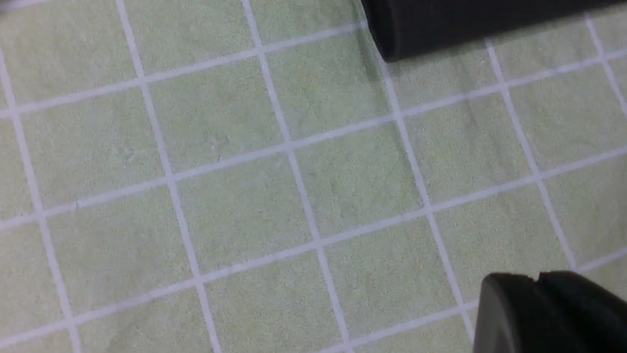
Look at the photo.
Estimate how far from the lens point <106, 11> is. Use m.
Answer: 0.260 m.
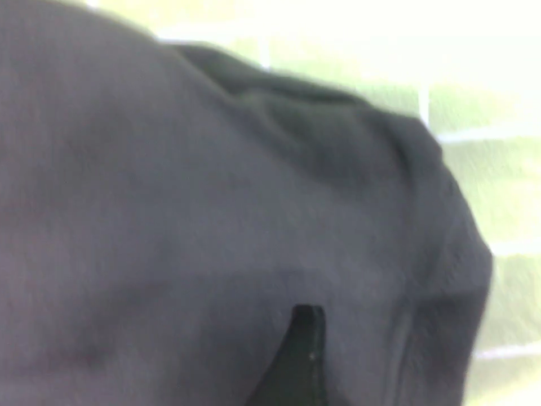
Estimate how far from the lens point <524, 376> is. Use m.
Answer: 0.175 m.
